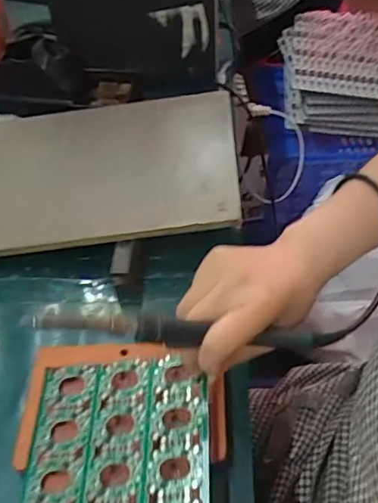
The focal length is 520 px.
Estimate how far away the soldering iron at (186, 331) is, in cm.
31.3
